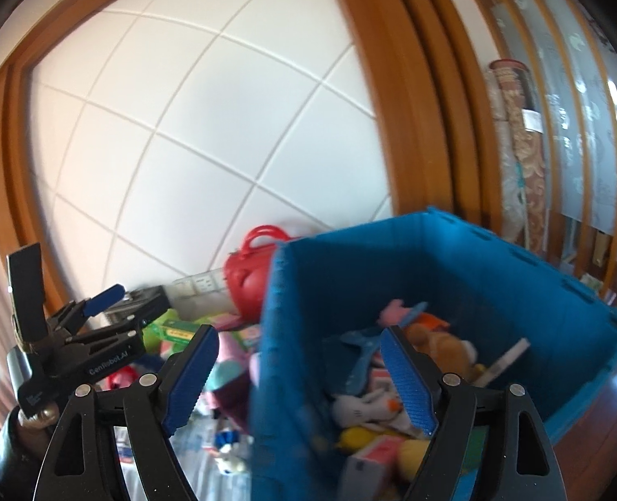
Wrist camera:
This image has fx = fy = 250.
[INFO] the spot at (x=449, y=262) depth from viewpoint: 0.511 metres.
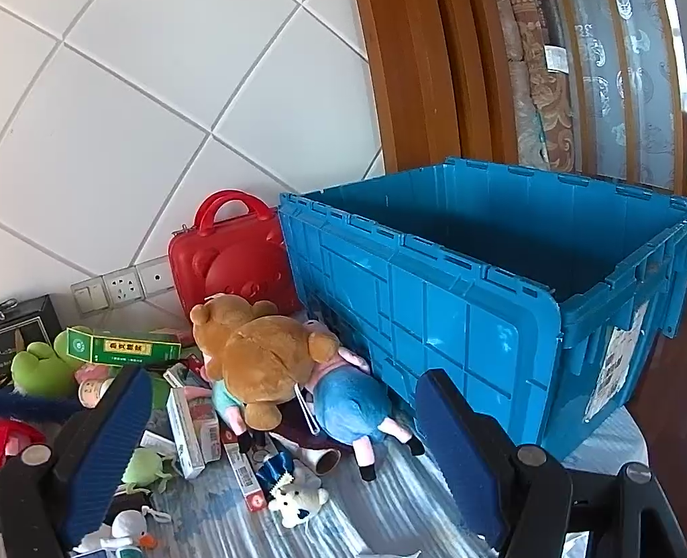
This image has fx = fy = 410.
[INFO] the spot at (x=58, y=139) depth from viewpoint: 0.697 metres.
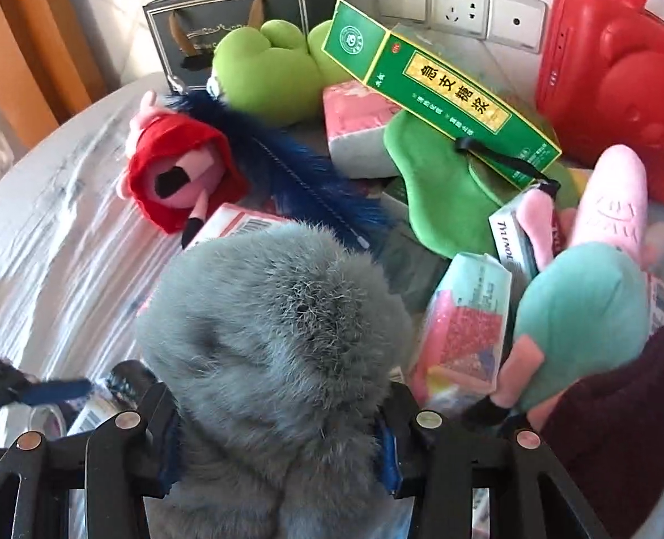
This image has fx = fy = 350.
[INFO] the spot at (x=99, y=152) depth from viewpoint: 0.426 metres.
